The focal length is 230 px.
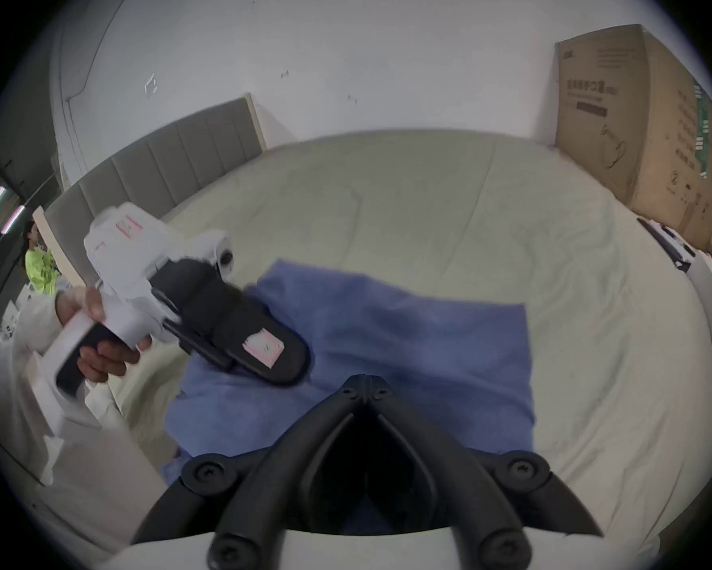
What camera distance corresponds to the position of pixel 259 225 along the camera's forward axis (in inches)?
13.42

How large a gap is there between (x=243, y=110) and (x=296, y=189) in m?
1.000

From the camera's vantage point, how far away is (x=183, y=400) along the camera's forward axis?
5.35 inches

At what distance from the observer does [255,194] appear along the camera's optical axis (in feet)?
1.549

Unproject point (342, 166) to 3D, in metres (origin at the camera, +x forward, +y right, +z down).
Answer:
(0.484, -0.033, -0.275)

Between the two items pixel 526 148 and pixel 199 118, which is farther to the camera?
pixel 199 118

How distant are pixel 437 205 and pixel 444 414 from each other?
0.868 feet

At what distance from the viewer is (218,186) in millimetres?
682

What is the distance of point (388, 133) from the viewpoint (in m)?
0.765

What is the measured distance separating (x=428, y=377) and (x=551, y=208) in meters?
0.337

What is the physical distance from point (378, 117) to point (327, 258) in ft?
3.155

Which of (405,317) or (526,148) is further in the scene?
(526,148)

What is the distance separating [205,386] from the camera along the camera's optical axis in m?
0.141

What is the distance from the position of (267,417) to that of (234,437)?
3.0 cm

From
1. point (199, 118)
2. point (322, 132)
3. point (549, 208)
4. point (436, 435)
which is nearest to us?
point (436, 435)

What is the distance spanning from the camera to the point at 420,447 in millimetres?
55

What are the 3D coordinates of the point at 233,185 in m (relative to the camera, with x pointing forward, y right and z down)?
(0.618, -0.397, -0.318)

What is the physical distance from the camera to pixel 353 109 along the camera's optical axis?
856mm

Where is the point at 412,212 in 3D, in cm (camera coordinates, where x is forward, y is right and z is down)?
(28.3, 7.5, -9.5)

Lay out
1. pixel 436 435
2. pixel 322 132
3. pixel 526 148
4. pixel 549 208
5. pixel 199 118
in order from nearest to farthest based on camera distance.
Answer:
pixel 436 435 → pixel 549 208 → pixel 526 148 → pixel 199 118 → pixel 322 132

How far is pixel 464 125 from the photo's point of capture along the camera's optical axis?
29.14 inches

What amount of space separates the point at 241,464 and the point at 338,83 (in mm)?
1224

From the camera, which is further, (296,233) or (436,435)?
(296,233)
